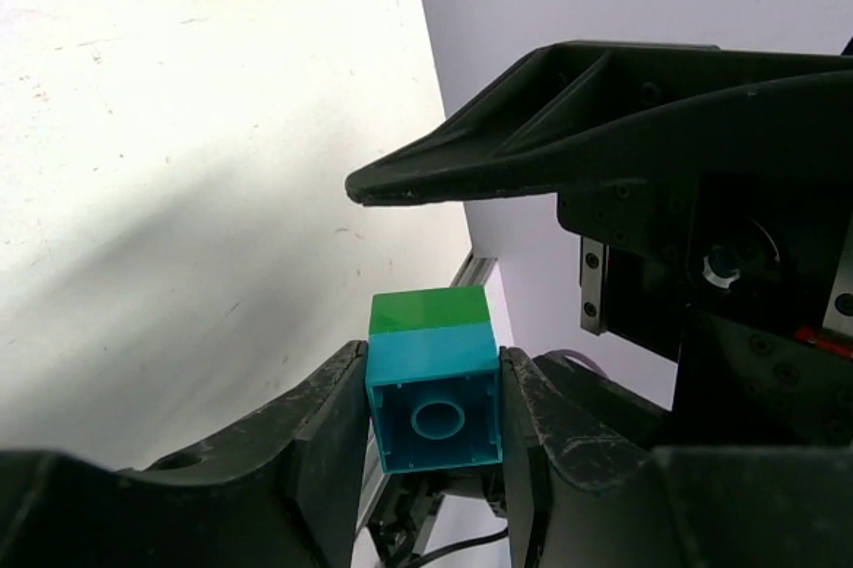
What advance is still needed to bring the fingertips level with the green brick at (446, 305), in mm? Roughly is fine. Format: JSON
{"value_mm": 14}
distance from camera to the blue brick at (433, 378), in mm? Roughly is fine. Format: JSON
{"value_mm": 133}
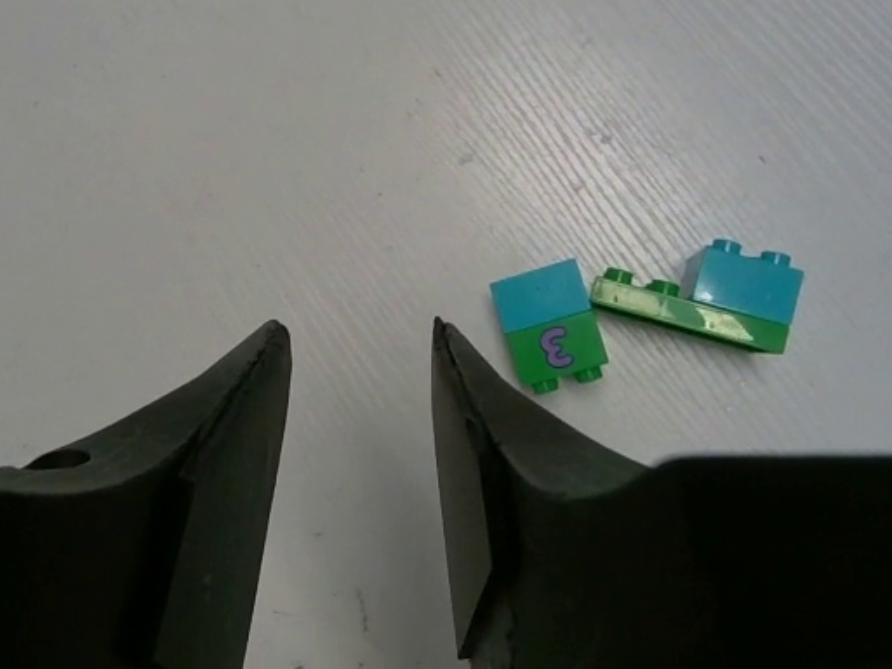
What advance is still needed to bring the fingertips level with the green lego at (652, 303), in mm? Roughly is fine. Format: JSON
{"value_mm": 56}
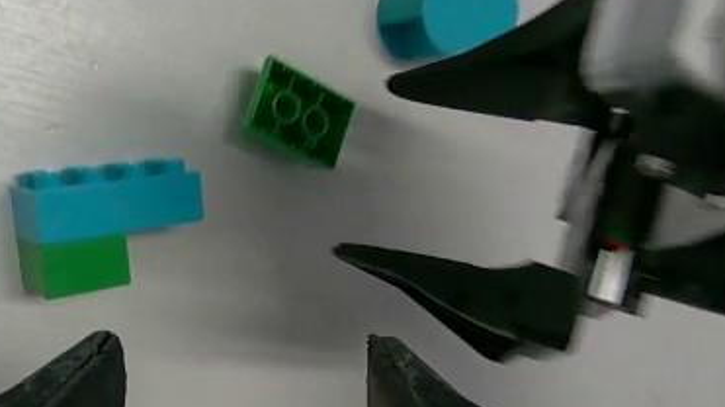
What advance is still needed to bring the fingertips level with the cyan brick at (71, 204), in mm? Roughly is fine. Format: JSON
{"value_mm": 102}
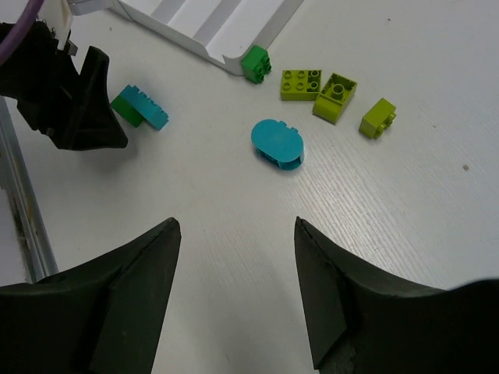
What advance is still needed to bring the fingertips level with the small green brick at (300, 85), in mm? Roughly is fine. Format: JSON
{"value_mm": 249}
